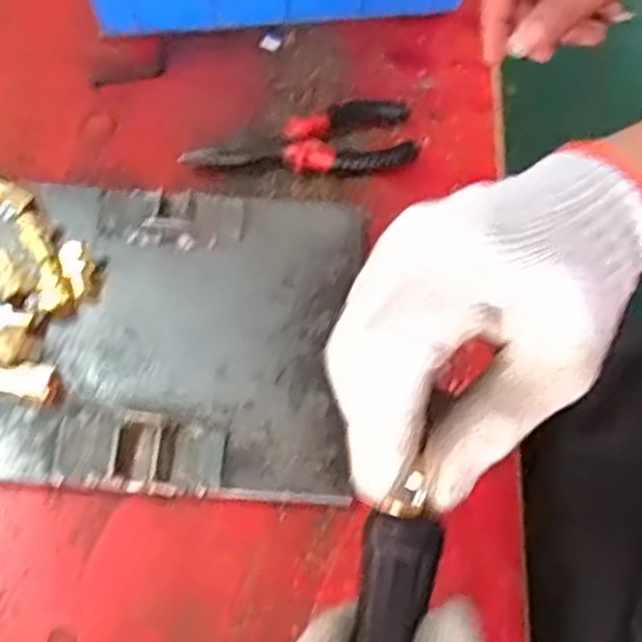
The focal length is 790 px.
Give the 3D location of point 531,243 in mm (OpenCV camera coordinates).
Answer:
(70, -26, 261)

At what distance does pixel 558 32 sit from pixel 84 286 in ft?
1.024

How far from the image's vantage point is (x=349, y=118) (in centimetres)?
55.7

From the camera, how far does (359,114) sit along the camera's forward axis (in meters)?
0.556

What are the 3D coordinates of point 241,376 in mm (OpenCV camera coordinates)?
(-48, 33, 470)

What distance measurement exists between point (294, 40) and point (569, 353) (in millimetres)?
399

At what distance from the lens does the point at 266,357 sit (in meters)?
0.477

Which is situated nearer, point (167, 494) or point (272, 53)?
point (167, 494)

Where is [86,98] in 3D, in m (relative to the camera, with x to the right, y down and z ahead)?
(-0.167, -0.159, 0.560)

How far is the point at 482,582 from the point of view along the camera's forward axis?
447mm

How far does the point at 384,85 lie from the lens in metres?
0.583

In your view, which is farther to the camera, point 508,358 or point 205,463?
point 205,463

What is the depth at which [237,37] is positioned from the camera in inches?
23.07

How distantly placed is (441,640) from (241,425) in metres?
0.225

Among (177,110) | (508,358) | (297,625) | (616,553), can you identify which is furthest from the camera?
(177,110)

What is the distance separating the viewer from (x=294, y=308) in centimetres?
49.0

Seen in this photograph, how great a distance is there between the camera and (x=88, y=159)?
544 mm

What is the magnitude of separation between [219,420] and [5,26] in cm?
34.8

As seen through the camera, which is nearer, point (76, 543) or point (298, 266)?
point (76, 543)

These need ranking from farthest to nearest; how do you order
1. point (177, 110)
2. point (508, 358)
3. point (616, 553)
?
1. point (177, 110)
2. point (616, 553)
3. point (508, 358)

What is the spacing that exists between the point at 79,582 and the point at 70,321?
15.2 centimetres

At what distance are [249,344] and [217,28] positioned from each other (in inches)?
10.05

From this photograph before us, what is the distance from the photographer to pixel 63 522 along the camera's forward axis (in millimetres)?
445
